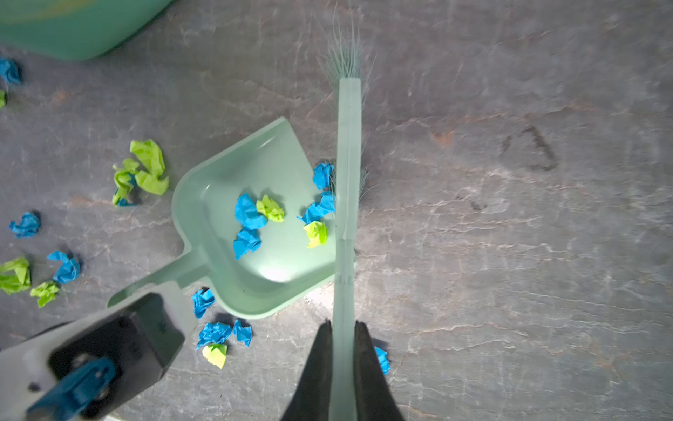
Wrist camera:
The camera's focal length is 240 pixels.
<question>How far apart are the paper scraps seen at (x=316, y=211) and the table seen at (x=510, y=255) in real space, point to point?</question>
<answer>185 mm</answer>
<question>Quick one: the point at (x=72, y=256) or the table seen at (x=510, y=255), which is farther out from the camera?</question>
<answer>The point at (x=72, y=256)</answer>
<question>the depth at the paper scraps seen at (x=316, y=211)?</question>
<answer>224 mm</answer>
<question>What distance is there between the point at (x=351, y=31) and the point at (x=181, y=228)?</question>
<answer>218 mm</answer>
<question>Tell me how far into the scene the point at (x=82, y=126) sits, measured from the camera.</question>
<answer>242 mm</answer>
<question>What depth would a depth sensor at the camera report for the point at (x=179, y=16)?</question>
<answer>217 mm</answer>
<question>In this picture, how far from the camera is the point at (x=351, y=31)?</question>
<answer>205 mm</answer>
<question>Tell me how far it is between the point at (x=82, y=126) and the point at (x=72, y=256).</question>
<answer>138 mm</answer>
